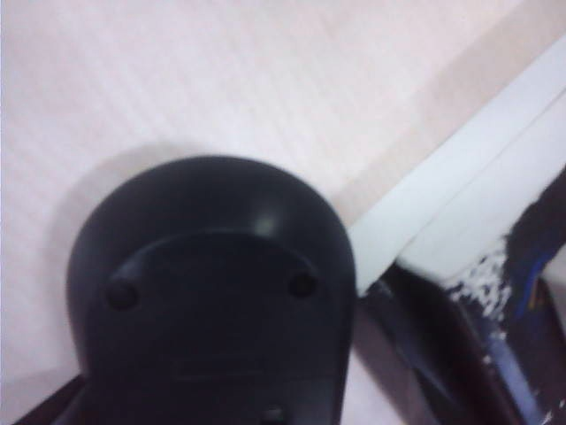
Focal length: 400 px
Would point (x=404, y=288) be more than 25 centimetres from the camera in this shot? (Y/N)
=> N
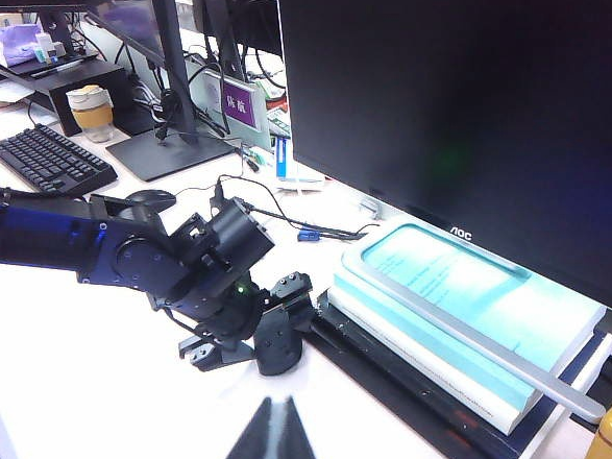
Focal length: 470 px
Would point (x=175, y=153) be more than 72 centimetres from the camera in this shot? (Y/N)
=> Y
